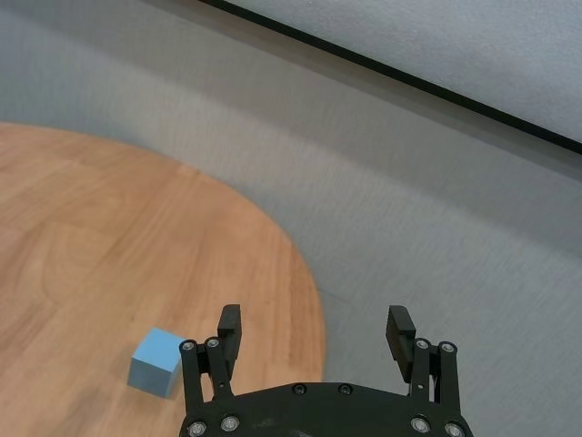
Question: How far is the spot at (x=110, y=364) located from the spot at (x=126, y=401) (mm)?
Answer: About 32 mm

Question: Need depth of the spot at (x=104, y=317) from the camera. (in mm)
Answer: About 296 mm

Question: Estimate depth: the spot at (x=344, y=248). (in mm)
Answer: About 582 mm

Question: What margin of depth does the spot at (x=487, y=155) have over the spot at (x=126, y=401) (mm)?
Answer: About 228 mm

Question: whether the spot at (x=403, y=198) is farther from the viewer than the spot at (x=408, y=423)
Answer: Yes

